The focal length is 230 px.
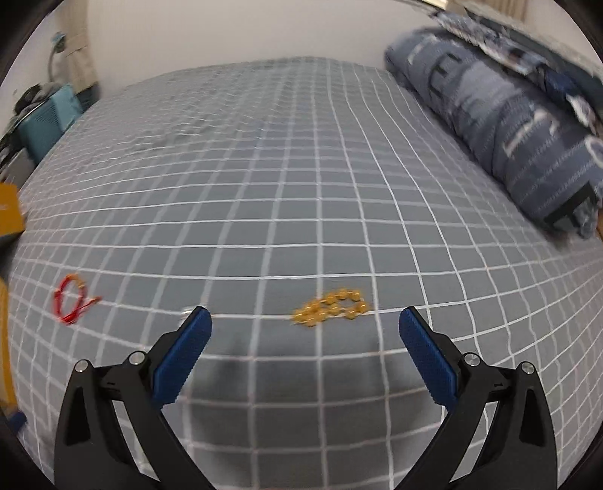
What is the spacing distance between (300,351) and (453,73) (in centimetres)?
67.2

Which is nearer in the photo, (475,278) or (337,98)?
(475,278)

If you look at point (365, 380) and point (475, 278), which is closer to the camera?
point (365, 380)

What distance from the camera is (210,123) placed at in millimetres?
432

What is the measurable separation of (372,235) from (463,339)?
0.469ft

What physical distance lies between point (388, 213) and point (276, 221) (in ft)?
0.437

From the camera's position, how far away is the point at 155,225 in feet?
0.767

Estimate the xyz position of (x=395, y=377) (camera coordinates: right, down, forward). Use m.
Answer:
(0.067, 0.101, 0.148)

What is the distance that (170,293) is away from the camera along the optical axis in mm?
181

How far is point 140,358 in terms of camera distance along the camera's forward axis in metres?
0.060

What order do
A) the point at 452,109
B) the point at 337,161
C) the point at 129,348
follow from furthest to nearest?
1. the point at 452,109
2. the point at 337,161
3. the point at 129,348

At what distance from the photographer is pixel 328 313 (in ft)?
0.592

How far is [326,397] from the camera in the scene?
13.9 cm

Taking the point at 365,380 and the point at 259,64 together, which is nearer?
the point at 365,380

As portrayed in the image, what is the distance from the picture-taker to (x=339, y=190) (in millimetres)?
292

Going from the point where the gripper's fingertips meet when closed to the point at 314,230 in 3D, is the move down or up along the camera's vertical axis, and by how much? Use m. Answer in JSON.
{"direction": "up", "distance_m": 0.052}

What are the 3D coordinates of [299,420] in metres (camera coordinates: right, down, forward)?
(-0.006, 0.121, 0.128)

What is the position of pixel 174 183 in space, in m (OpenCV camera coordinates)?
(-0.194, -0.090, 0.289)

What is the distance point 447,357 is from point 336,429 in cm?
10.8

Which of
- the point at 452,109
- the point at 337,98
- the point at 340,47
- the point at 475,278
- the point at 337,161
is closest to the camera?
the point at 475,278

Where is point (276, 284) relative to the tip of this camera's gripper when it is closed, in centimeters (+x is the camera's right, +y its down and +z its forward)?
(-2.8, -0.3, 6.7)

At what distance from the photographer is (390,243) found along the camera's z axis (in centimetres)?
23.4

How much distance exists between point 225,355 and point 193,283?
7.4 centimetres

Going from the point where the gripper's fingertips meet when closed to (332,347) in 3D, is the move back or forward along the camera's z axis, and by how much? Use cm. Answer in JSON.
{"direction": "forward", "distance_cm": 3.5}

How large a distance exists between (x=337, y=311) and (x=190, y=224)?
0.183 m

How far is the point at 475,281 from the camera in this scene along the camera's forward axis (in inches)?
7.94

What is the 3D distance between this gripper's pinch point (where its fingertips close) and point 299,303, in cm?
5.8
